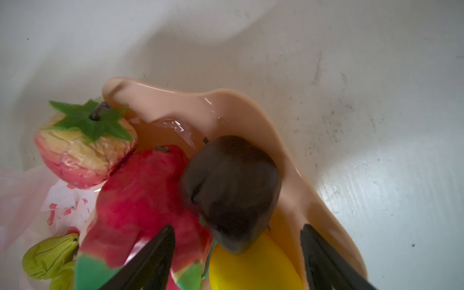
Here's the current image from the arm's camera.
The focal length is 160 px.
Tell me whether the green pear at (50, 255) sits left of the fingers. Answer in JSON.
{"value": true}
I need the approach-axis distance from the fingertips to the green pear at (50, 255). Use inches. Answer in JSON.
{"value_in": 4.4}
